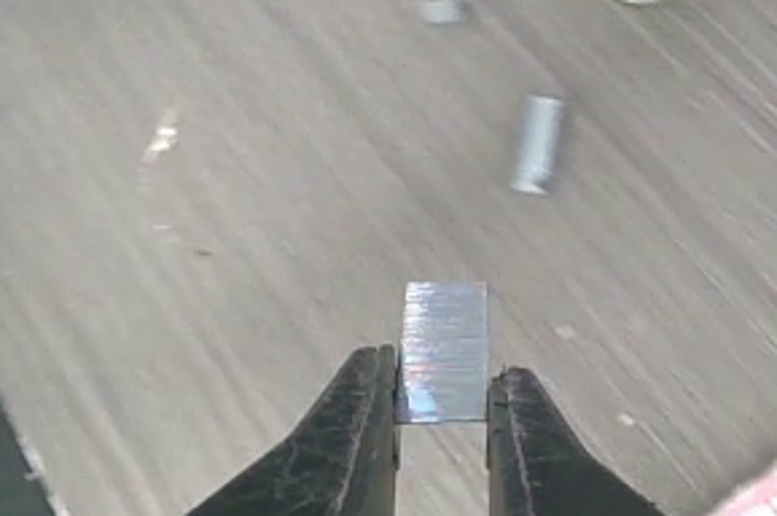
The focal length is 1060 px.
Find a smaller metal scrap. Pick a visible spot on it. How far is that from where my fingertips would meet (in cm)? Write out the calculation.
Where the fingertips would meet: pixel (441, 387), depth ≈ 14.9 cm
Smaller metal scrap: pixel (442, 353), depth ≈ 15.0 cm
Forward = object depth − fingertip depth = 15.0 − 14.9 = 0.1 cm
Right of the fingertips ≈ 0.0 cm
Down from the fingertips ≈ -0.5 cm
Total distance = √(forward² + right² + down²) = √(0.1² + 0.0² + (-0.5)²) = 0.5 cm
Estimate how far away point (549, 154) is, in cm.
36.0
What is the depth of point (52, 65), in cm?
41.0
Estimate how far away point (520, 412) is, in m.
0.12
